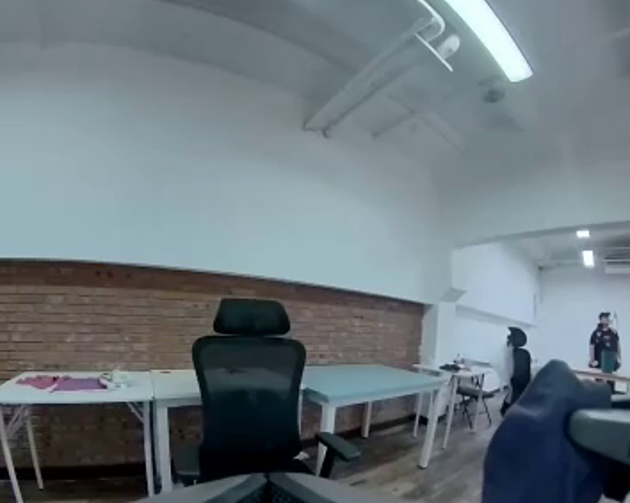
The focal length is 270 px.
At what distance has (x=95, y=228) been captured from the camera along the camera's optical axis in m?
1.26

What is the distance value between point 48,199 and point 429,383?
2.66 m

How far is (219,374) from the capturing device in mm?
966

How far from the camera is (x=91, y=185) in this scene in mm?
1298

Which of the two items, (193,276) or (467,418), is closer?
(193,276)

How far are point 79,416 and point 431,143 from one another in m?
4.00

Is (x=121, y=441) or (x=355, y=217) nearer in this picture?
(x=121, y=441)

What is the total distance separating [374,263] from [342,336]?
0.72 metres

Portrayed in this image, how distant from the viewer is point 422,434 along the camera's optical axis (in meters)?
2.33

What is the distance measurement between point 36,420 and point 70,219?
4.098 ft

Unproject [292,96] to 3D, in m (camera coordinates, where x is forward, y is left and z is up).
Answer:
(2.346, 0.147, 1.343)

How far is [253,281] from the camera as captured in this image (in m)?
1.91

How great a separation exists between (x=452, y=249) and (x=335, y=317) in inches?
67.05

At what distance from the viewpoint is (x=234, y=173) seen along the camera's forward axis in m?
1.86

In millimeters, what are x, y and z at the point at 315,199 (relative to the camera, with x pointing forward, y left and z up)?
(2230, -11, 409)

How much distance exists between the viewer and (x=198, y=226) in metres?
1.63

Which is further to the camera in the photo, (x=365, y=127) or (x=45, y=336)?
(x=365, y=127)

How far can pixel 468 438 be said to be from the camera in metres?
2.27

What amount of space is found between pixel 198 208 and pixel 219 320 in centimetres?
89.8

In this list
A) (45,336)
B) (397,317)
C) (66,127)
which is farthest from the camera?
(397,317)

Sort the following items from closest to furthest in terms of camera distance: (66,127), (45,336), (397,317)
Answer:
1. (45,336)
2. (66,127)
3. (397,317)

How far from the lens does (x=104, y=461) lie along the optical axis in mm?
984

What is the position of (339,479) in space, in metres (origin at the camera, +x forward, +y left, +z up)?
(1.433, -0.243, -1.532)
